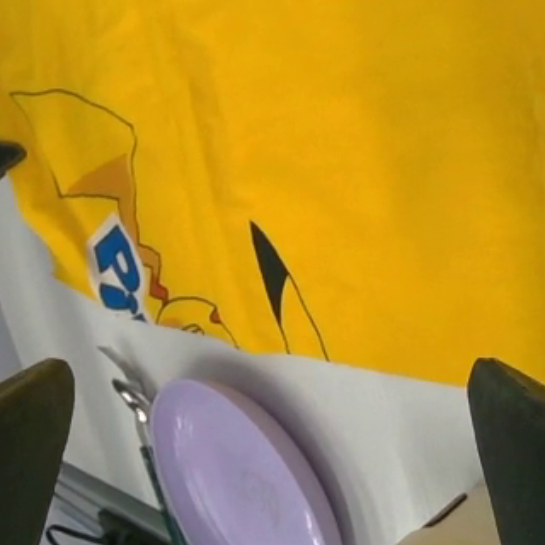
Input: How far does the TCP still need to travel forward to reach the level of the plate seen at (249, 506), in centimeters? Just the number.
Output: 10.6
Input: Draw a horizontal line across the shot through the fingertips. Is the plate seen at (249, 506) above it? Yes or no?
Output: No
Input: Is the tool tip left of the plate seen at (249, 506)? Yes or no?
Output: No
